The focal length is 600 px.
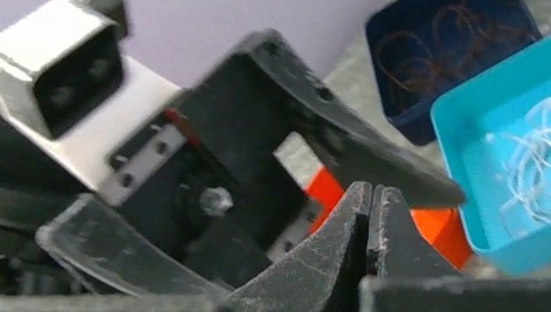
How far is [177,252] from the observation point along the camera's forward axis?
0.884 ft

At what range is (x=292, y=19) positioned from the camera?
796 mm

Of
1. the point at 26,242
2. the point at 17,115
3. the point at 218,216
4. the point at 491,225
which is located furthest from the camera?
the point at 491,225

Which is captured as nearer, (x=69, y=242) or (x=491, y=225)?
(x=69, y=242)

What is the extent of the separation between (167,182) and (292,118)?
6.3cm

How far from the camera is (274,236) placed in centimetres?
29.7

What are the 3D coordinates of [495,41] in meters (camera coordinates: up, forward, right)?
(0.131, 0.643, 0.250)

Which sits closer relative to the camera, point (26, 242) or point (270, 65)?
point (270, 65)

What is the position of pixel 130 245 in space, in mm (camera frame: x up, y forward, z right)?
(-32, 234, -51)

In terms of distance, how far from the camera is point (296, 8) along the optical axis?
0.794m

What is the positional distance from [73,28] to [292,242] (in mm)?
137

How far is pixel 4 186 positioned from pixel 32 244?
39 millimetres

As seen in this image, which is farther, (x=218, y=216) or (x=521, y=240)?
(x=521, y=240)

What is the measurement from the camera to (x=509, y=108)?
0.583 metres

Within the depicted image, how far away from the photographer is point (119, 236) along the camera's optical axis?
234 millimetres

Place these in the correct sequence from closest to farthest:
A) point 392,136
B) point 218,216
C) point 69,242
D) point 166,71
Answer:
point 69,242 → point 218,216 → point 392,136 → point 166,71

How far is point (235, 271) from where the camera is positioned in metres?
0.271

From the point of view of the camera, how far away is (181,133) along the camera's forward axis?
0.275m

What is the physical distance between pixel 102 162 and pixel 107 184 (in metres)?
0.012

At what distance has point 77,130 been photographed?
0.259 meters

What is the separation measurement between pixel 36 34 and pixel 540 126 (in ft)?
1.524

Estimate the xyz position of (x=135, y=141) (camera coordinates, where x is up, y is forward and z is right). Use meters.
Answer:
(0.006, 0.267, -0.057)

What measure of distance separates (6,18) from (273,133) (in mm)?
460
